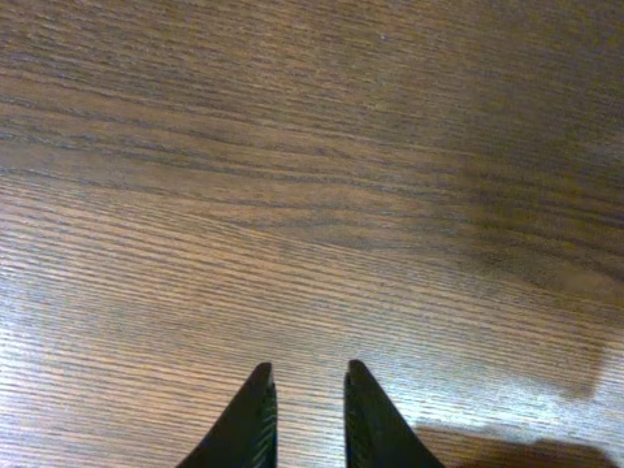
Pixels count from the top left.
The depth at point 350,221 is 14.8 cm.
The camera is separated from point 453,52 by 14.3 cm.
The 3D distance between point 263,258 and point 425,44 comes to 9.1 cm.
The real-world distance between point 324,401 and point 453,52 is approximately 13.3 cm.
